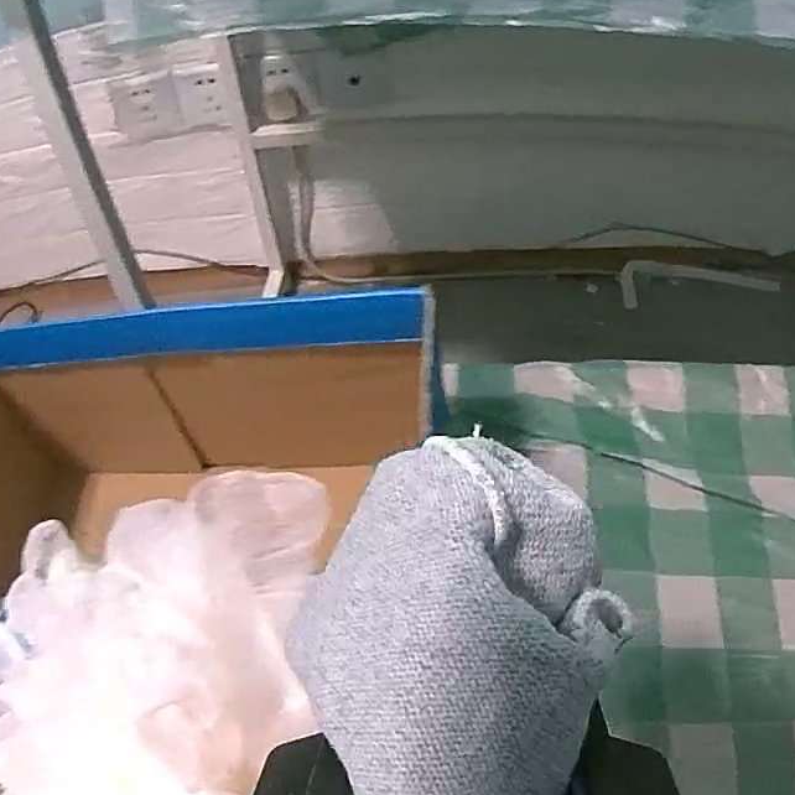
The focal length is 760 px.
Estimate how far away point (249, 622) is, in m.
0.212
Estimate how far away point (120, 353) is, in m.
0.294
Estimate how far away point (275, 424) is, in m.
0.334
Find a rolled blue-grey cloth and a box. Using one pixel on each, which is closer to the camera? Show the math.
Rolled blue-grey cloth: pixel (458, 640), depth ~ 8.3 cm
Box: pixel (19, 441), depth ~ 33.3 cm
Comparison: 8.3 < 33.3
Closer to the camera: rolled blue-grey cloth
